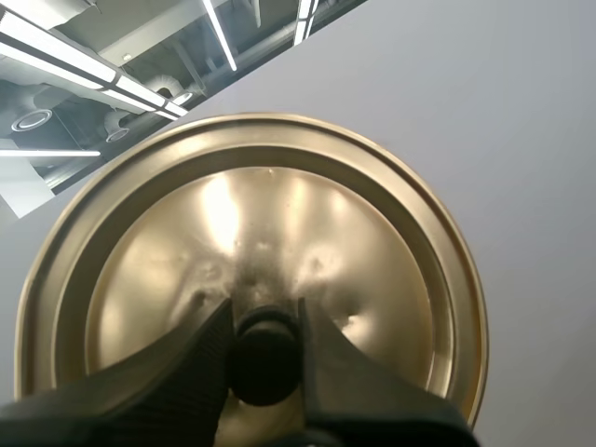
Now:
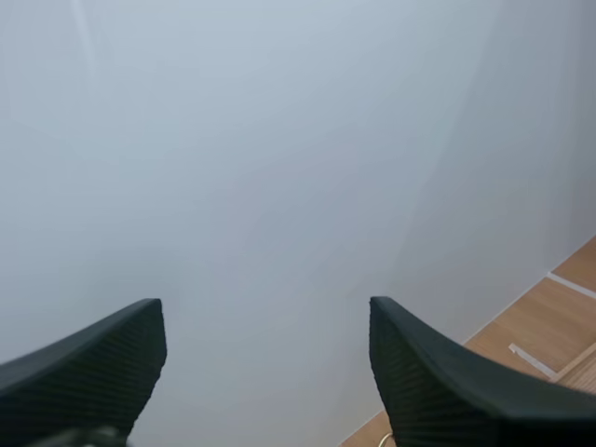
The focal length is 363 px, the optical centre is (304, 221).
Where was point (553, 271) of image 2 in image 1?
out of view
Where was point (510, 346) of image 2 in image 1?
out of view
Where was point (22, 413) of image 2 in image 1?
on the gripper
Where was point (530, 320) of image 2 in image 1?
out of view
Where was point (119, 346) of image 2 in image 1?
on the gripper
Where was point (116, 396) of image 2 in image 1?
on the gripper
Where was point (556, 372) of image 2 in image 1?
out of view
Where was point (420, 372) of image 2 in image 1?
on the gripper
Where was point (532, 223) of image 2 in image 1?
out of view
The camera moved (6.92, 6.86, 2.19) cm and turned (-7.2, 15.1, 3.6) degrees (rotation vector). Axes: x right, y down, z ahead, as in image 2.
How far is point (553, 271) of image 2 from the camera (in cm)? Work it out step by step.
Match in image 1: out of view, so can't triangulate
Depth ≈ 69.1 cm
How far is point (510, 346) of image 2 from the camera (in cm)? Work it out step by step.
Match in image 1: out of view, so can't triangulate
Depth ≈ 61.9 cm
